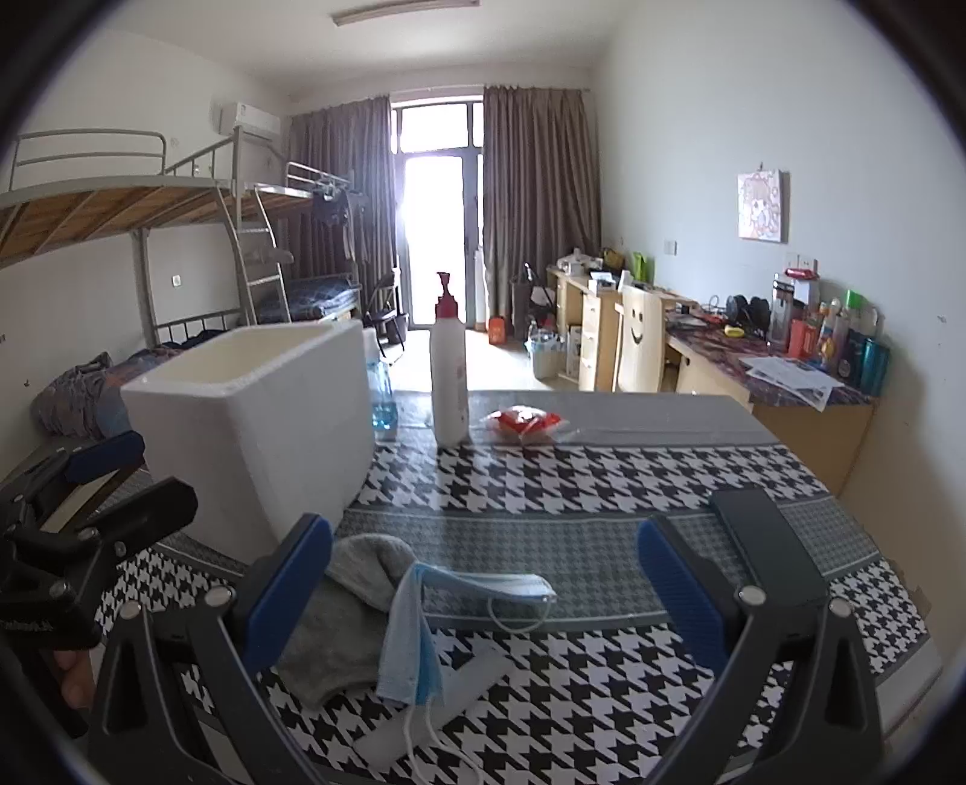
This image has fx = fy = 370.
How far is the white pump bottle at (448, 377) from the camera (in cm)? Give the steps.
Real size ≈ 19.9 cm
Endpoints: (444, 272), (452, 447)
Apparent size = √((452 − 444)² + (447 − 272)²) = 175 px
Distance = focal length × real size ÷ apparent size = 370 × 19.9 ÷ 175 = 42.1 cm
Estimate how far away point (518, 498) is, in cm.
34.8
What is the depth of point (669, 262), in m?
1.975
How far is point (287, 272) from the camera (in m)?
3.557
